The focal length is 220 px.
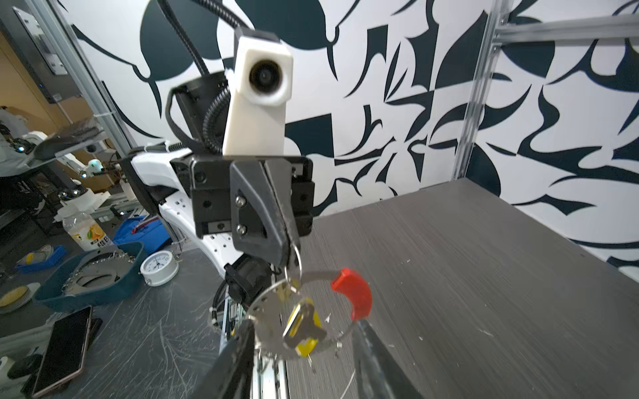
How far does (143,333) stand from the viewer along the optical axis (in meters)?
0.512

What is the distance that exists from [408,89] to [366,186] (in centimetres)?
31.3

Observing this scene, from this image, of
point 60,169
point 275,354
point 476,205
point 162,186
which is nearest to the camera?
point 275,354

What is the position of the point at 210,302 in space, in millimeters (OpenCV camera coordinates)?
(-230, 231, 548)

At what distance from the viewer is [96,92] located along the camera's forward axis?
1.656ft

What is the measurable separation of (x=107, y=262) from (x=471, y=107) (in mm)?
1199

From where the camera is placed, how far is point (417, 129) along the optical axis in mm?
741

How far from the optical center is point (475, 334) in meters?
0.413

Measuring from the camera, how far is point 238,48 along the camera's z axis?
0.437 feet

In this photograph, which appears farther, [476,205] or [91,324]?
[476,205]

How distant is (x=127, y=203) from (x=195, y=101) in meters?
1.049

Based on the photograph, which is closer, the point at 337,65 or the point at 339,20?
the point at 339,20

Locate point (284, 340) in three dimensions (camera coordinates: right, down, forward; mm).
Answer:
(-11, 74, 128)

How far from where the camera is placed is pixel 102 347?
0.498 m

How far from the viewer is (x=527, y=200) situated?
0.639 meters

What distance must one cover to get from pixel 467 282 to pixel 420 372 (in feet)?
0.731

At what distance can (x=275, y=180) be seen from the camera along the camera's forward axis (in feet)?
0.502
